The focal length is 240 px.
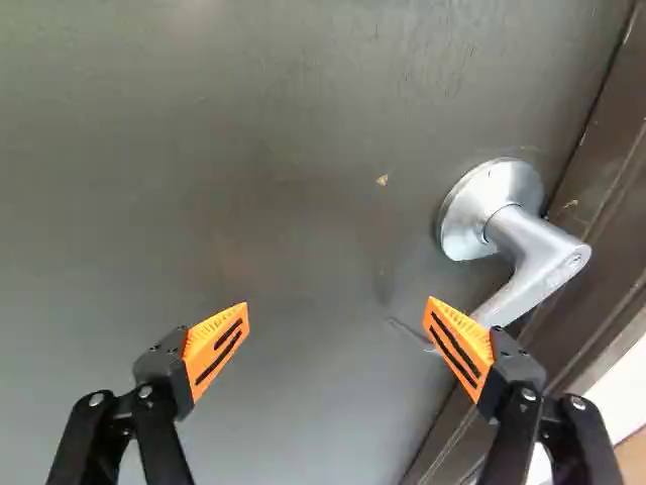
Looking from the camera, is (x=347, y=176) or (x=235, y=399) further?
(x=235, y=399)

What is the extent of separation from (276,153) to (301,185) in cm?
2.4

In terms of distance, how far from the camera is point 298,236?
172mm

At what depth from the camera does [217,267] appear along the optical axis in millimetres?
171

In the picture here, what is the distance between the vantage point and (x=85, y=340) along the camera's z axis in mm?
180

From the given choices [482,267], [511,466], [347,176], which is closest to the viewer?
[511,466]

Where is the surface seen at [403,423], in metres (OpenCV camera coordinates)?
(0.114, 0.273, 0.383)

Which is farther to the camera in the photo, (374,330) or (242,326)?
(374,330)

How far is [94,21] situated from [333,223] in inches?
5.90

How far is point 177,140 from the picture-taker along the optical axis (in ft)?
0.418

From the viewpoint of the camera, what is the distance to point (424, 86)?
0.450ft

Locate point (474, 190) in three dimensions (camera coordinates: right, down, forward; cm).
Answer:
(10.2, -4.4, 17.1)

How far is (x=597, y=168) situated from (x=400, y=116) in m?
0.153

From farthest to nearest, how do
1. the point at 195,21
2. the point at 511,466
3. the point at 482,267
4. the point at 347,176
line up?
the point at 482,267
the point at 347,176
the point at 195,21
the point at 511,466

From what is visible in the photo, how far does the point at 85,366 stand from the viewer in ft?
0.635

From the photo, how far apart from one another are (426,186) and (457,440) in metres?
0.406

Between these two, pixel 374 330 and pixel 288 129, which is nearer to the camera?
pixel 288 129

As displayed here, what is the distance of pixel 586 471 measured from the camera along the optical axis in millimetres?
75

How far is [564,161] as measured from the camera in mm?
181

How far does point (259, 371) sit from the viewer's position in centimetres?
24.1

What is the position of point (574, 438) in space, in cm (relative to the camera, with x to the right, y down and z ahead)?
(9.2, 7.0, 8.7)

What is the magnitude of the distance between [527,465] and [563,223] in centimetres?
19.1

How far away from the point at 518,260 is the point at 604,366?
0.158 meters
